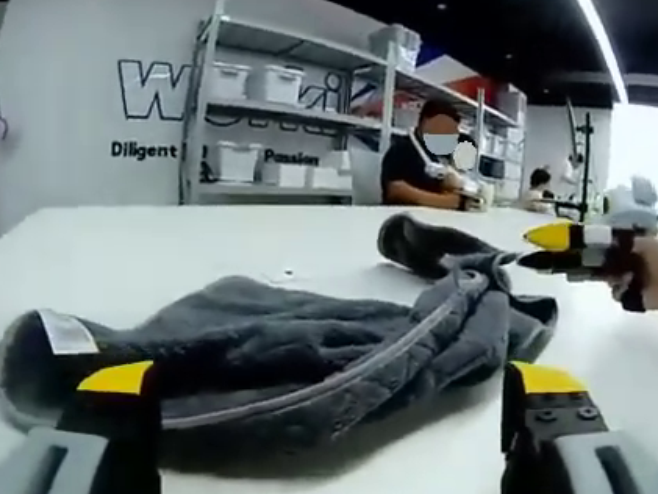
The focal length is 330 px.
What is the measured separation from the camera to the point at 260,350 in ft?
0.61

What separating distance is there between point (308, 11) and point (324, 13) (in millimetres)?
180

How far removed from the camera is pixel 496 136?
3.90m

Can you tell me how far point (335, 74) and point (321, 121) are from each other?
58.0 cm

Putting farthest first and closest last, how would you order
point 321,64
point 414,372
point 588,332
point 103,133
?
point 321,64
point 103,133
point 588,332
point 414,372

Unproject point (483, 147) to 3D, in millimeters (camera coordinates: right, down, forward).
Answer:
(1971, -1236, 3736)

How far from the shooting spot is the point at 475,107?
3361mm

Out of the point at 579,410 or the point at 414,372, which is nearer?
the point at 579,410

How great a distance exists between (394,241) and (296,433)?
1.178ft

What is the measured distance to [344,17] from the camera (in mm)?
2757

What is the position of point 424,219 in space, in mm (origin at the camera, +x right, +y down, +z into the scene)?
(309, -86, 1041)

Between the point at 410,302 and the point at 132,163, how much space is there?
245.6cm

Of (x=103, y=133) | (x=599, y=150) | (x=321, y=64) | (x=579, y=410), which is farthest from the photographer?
(x=599, y=150)

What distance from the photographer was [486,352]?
7.60 inches

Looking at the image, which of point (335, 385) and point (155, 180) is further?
point (155, 180)

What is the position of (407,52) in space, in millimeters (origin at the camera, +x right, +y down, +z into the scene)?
(706, -1759, 2567)

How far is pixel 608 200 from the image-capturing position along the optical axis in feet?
0.91

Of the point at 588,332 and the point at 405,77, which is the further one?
the point at 405,77

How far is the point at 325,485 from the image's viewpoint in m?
0.13

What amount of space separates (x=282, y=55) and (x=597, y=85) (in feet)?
16.68

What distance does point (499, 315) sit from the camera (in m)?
0.23

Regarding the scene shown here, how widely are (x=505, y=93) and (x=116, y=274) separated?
5.66 m

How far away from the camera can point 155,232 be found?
0.57 meters
